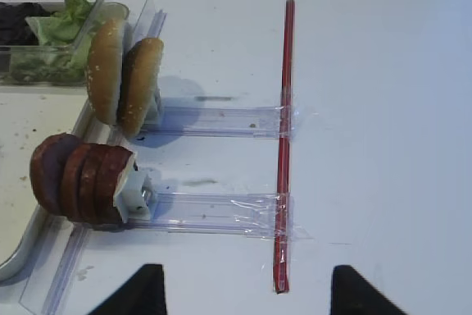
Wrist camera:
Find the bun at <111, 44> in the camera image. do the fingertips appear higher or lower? Lower.
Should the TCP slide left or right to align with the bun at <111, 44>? Left.
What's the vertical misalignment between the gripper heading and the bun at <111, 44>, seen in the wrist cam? Up: 6.0 centimetres.
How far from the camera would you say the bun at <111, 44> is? 31.4 centimetres.
